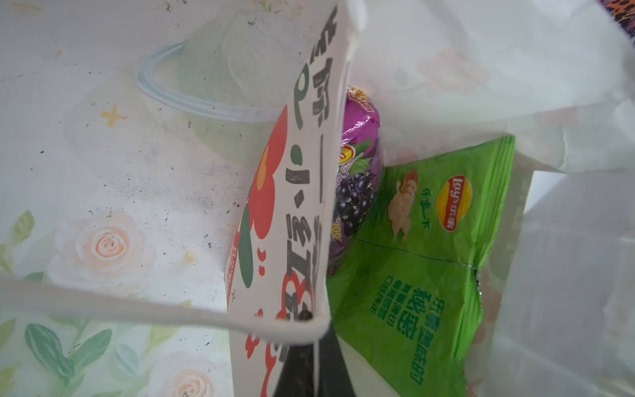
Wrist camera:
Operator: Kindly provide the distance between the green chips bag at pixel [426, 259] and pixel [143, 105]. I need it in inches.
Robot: About 13.0 in apart.
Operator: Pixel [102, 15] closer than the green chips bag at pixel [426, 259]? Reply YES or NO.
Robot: NO
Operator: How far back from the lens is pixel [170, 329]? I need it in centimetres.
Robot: That's 30.3 cm.
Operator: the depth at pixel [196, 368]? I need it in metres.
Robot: Roughly 0.309 m from the viewpoint.
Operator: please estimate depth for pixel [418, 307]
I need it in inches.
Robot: It's 6.5 in away.
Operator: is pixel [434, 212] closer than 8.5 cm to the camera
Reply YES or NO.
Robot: NO
